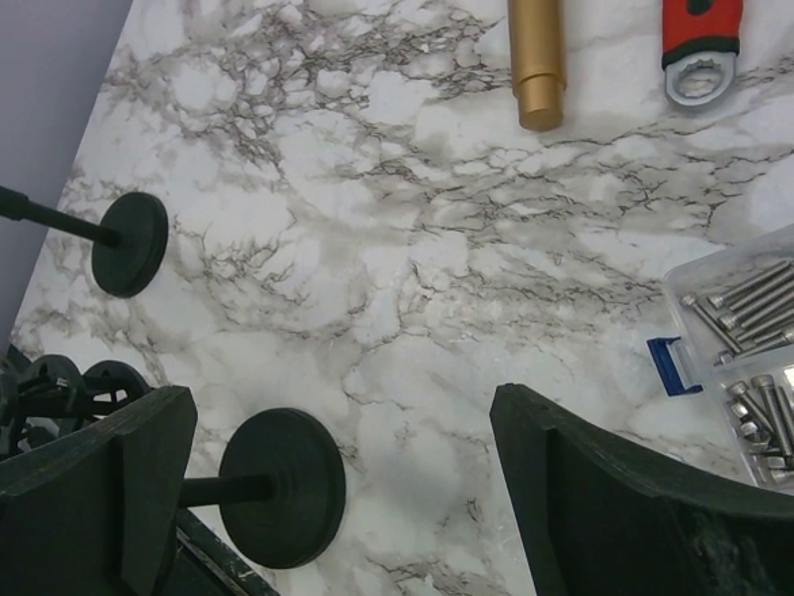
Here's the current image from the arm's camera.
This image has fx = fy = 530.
Which way should the gripper move sideways to back away from the gold microphone, left or right, from the camera's view?
(a) left (b) right
a
Should a centred tool travel towards or away from the right side of the frame to grab the gold microphone?
(a) towards (b) away from
a
